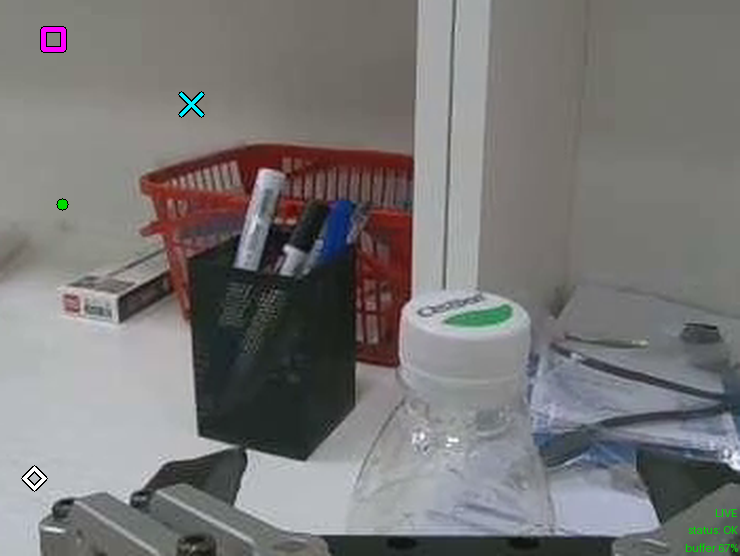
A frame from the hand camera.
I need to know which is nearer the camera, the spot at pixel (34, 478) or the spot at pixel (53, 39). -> The spot at pixel (34, 478)
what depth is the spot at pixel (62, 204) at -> 89.3 cm
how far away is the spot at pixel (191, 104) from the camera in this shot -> 78.3 cm
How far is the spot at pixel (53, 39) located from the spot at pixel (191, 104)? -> 17.1 cm
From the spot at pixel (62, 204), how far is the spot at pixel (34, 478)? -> 50.1 cm
